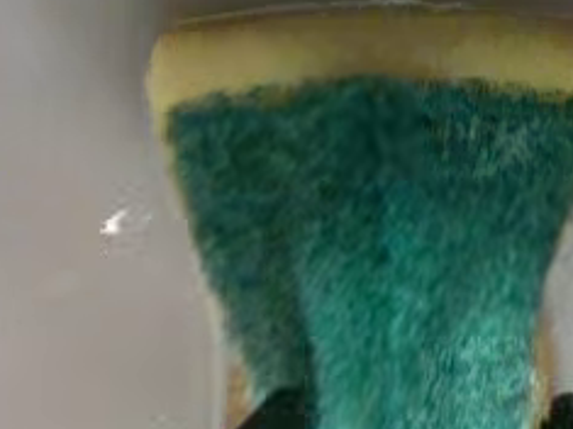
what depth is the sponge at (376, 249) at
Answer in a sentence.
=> I'd estimate 0.088 metres.
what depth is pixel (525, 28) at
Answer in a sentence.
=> I'd estimate 0.084 metres.
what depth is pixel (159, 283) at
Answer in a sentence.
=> I'd estimate 0.120 metres.
